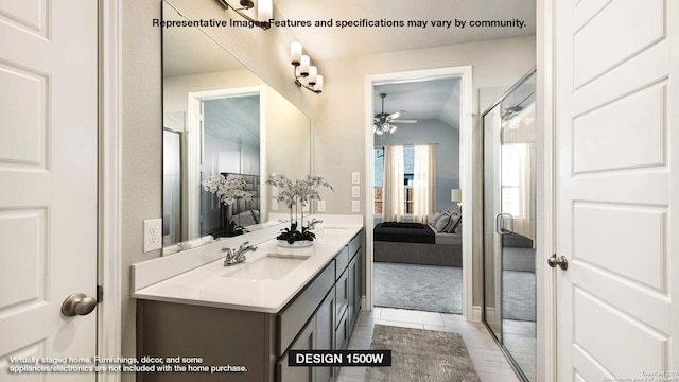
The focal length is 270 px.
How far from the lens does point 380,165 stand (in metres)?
6.94

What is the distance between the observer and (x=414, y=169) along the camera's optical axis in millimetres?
6691

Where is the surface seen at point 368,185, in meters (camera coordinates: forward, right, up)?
(2.80, 0.31, 0.06)

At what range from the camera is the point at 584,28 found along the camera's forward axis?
1.04 m

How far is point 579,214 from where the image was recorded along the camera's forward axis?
1066 mm

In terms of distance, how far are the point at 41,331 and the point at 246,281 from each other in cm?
60

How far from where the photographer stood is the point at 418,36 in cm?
250

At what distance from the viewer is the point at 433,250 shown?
4.20m

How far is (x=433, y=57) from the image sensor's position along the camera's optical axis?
2691 millimetres

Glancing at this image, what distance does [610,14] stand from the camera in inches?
35.9

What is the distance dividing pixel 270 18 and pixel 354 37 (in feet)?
3.45

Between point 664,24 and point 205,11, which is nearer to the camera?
point 664,24

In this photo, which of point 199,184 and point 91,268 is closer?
point 91,268

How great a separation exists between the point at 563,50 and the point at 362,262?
2.27 metres

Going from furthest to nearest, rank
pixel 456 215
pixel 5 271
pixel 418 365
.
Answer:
1. pixel 456 215
2. pixel 418 365
3. pixel 5 271

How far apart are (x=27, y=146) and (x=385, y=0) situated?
2244 mm

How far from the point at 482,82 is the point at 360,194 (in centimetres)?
162

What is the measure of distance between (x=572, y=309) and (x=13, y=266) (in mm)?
1899

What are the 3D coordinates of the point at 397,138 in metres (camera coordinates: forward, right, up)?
(6.83, 1.49, 1.35)

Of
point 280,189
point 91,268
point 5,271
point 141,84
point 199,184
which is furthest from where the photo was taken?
point 280,189

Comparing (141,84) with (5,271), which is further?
(141,84)

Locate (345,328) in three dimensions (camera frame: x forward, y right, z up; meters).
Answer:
(1.95, 0.04, -1.01)

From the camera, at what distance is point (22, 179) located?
27.8 inches
